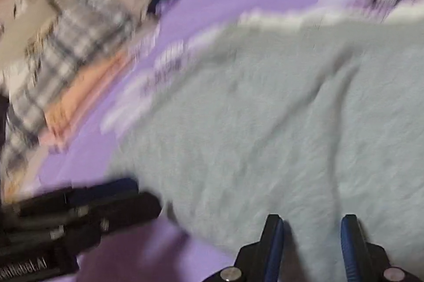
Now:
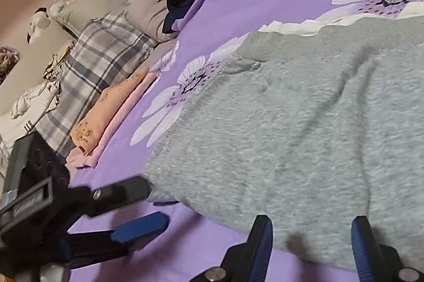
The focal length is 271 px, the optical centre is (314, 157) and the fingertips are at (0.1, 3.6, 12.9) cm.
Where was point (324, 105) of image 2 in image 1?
[295, 108]
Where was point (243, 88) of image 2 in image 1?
[213, 84]
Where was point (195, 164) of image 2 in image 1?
[156, 160]
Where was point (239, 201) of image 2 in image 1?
[194, 203]
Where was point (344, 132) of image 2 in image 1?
[314, 140]
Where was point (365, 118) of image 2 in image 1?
[339, 126]
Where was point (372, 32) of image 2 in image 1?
[356, 34]
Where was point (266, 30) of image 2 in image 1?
[245, 24]
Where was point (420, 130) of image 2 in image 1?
[399, 144]
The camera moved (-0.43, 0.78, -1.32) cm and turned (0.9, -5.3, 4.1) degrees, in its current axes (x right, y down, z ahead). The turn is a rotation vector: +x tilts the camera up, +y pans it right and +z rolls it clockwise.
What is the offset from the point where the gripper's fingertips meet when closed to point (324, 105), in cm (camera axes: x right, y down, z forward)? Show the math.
Same point in image 1: (295, 108)
Lens distortion: small
Corrected for the turn = (295, 108) rotated by (-0.9, 5.3, -4.1) degrees = (317, 113)
Parallax in y = 113 - 105 = 8 px, too small to triangulate
Depth ≈ 16.5 cm
Right of the camera = (x - centre x) * depth / focal length = (324 - 314) * 16.5 / 271 = 0.6 cm
Down from the camera = (y - centre y) * depth / focal length = (105 - 157) * 16.5 / 271 = -3.2 cm
Offset = (right, down, depth) - fingertips = (0.6, -3.2, 16.5) - (0.1, 3.6, 12.9) = (0.5, -6.8, 3.6) cm
Would the fingertips close on that exact spot? no
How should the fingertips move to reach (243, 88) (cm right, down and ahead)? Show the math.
Same point in image 1: (213, 84)
Lens distortion: too large to triangulate
Depth ≈ 25.9 cm
Right of the camera ≈ -7.2 cm
Down from the camera ≈ -6.8 cm
Offset = (right, down, depth) - fingertips = (-7.2, -6.8, 25.9) - (0.1, 3.6, 12.9) = (-7.3, -10.4, 13.0) cm
Would the fingertips close on that exact spot? no
